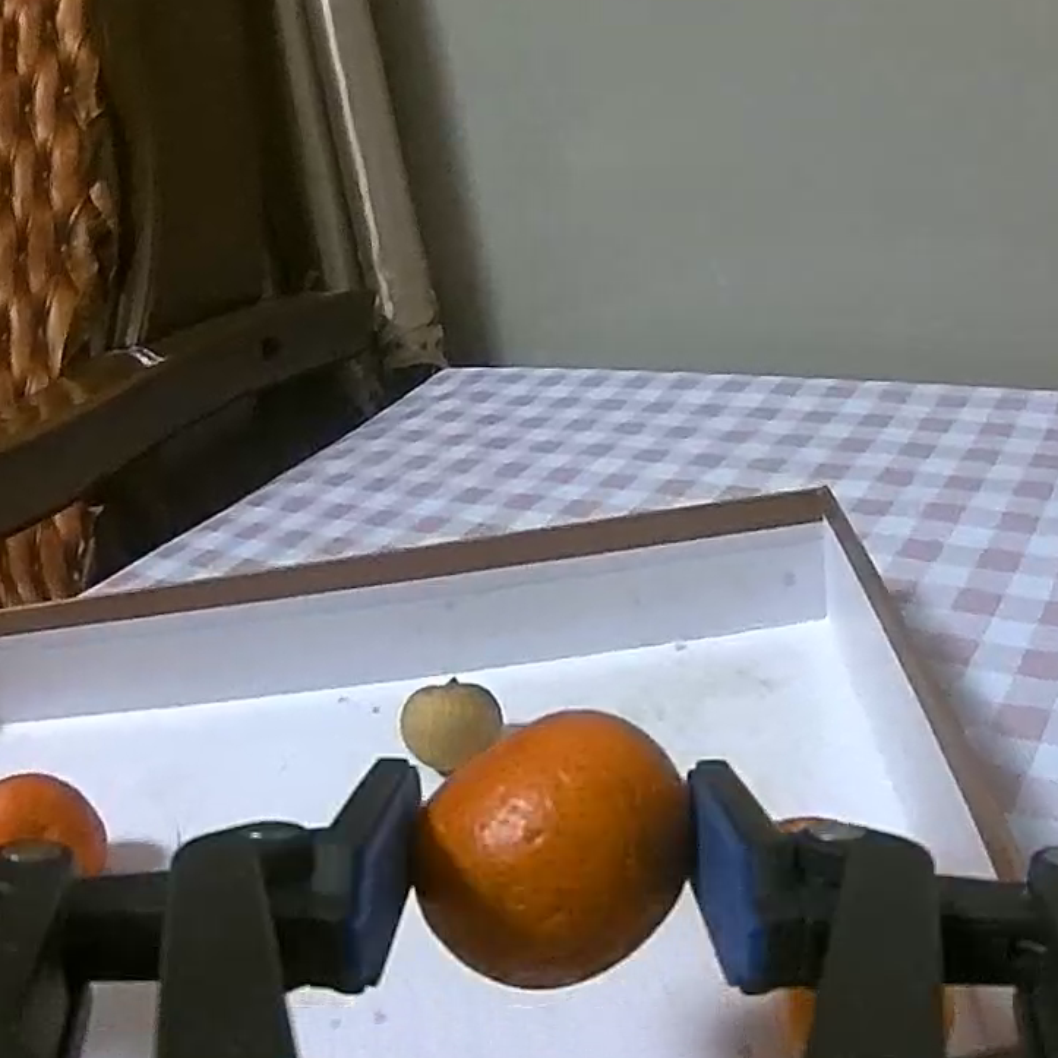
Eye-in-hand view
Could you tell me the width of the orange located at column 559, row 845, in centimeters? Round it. 4 centimeters
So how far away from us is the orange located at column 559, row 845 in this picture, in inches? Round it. 5 inches
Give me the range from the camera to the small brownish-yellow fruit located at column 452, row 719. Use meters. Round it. 0.29 meters
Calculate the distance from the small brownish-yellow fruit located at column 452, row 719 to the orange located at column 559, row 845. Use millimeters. 174 millimeters
